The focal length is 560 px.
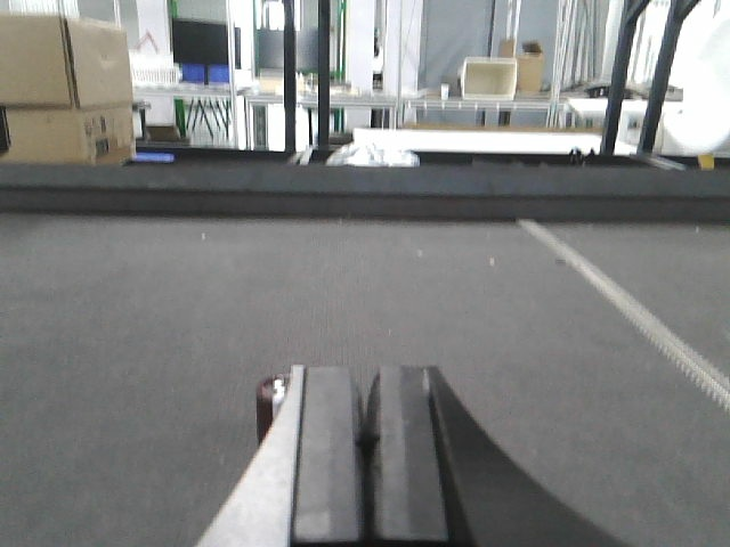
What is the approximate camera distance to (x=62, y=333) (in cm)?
51.2

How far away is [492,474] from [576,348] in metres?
0.453

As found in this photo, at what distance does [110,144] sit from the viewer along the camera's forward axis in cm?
101.0

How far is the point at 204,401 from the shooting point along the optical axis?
41.6cm

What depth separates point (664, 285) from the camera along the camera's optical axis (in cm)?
64.9

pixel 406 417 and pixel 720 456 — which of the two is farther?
pixel 720 456

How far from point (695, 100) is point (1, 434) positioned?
1646 millimetres

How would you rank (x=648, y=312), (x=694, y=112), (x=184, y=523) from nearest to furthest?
1. (x=184, y=523)
2. (x=648, y=312)
3. (x=694, y=112)

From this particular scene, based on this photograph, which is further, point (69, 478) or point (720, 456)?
point (720, 456)

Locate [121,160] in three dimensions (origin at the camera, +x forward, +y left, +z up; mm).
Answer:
(1067, 457, 183)

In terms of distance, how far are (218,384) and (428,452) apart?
1.218 feet

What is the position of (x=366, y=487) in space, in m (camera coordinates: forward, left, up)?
(0.086, 0.000, -0.035)

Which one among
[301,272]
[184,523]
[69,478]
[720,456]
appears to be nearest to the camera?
[184,523]

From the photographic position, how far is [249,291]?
0.613 metres

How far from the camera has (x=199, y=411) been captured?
1.325 feet

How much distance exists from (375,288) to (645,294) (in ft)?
0.973

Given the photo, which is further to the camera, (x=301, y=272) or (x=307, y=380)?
(x=301, y=272)

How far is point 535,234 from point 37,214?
30.02 inches

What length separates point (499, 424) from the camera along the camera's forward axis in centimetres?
39.6

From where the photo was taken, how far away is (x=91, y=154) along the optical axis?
3.070 ft

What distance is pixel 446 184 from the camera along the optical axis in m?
0.885

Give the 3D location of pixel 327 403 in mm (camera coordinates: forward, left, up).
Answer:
(104, 7, -27)

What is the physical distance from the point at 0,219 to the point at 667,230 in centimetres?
100.8
